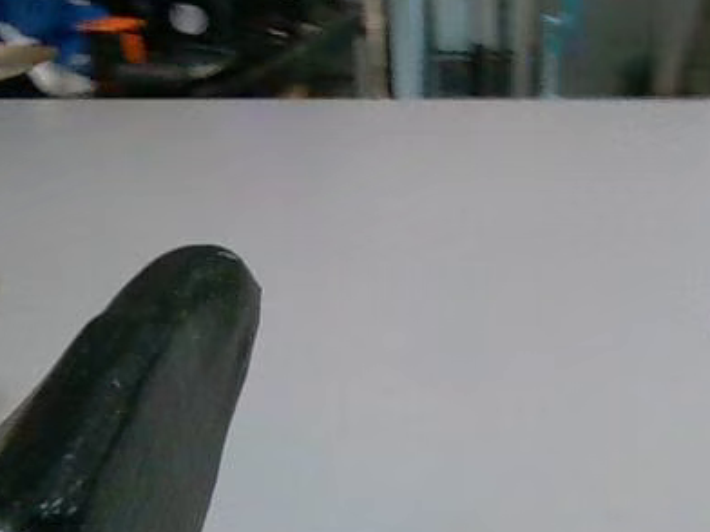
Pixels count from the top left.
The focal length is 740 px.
Question: Could you estimate how far point column 111, row 33 is from the camera? [mm]
Answer: 986

Question: Camera-to-point column 116, row 64 range? [mm]
Answer: 997

Question: I need the actual distance from point column 111, row 33 to point column 116, row 64, not the on-screen one. [mm]
Answer: 40

Question: Check: point column 124, row 444 nearer than 30 mm to camera? Answer yes or no.
Answer: no

Question: How much further from the camera does point column 607, row 107 appear to be than point column 200, row 361? [mm]
Answer: 729

Question: From the camera's point of view, which is nearer: point column 100, row 35 or point column 131, row 380?
Answer: point column 131, row 380

Question: Let me check the distance from point column 607, row 107 to point column 131, row 380. [mm]
Answer: 829

